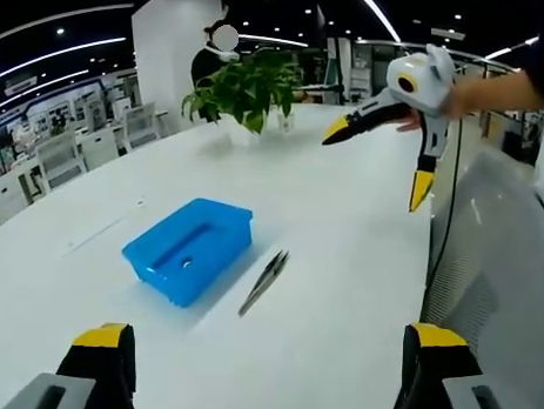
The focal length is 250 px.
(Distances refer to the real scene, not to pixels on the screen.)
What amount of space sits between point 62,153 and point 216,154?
2.003 meters

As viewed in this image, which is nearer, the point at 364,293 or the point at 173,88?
the point at 364,293

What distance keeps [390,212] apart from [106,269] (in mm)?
511

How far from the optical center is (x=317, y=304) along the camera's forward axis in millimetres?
266

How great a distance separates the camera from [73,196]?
630mm

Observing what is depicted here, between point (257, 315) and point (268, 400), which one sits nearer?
point (268, 400)

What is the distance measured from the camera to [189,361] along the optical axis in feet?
0.677

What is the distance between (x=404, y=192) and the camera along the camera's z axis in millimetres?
488

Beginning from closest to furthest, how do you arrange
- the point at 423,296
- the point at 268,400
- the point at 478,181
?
the point at 268,400
the point at 423,296
the point at 478,181

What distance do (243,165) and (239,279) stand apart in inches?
16.93

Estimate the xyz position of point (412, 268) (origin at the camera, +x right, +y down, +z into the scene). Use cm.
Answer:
(19.6, 8.6, 29.6)

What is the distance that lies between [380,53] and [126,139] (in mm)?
5051

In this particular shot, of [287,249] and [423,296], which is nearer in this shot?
[423,296]

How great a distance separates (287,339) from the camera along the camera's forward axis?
0.229 metres

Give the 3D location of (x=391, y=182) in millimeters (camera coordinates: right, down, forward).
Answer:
(279, -53, 530)

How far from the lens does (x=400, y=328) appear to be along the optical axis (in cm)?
22.0

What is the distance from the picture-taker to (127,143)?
2.419 meters

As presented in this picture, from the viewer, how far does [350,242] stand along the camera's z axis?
36.1cm

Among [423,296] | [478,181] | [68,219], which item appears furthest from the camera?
[68,219]

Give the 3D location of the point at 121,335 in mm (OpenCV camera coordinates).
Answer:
(-65, 56, 81)

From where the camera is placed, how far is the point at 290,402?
0.547 ft

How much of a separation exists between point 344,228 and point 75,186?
0.931 metres

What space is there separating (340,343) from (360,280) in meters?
0.097
